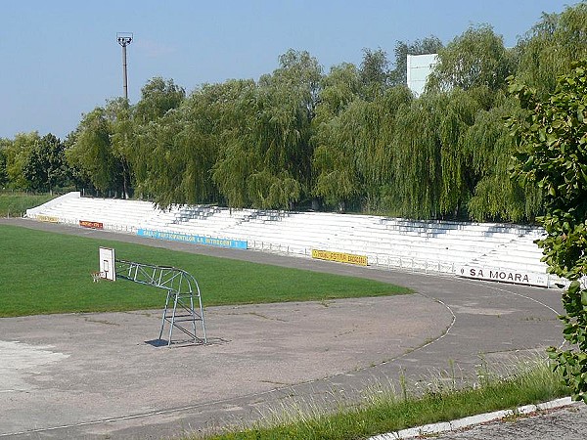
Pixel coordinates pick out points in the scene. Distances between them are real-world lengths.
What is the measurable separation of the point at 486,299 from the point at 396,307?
15.0 ft

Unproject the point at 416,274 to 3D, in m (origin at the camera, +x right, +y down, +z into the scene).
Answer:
(6.54, 2.89, 44.84)

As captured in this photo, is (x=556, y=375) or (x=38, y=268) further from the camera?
(x=38, y=268)

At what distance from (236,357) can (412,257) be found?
1012 inches

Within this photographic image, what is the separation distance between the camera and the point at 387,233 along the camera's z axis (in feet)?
175

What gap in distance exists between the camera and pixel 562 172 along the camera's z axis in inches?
314

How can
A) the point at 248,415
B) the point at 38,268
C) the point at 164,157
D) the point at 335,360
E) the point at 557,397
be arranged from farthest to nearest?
the point at 164,157 → the point at 38,268 → the point at 335,360 → the point at 248,415 → the point at 557,397

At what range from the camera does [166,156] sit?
2867 inches

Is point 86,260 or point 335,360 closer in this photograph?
point 335,360

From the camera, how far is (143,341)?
1027 inches

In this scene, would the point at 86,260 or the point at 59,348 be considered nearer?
the point at 59,348

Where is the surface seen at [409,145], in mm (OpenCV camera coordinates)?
(6712, -4333, 48719)

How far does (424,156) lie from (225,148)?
24.1 meters

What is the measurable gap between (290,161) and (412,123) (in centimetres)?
1705

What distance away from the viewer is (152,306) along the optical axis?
33281mm

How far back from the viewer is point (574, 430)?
12242mm

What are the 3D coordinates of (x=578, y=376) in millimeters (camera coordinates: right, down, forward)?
(2807, 1545, 8281)

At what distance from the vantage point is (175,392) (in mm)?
19609

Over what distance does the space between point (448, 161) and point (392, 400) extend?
34.5 metres

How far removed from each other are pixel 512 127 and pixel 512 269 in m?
34.0

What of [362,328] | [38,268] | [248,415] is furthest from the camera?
[38,268]

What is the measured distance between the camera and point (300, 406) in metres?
17.1

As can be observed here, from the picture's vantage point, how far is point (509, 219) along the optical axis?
46625 mm
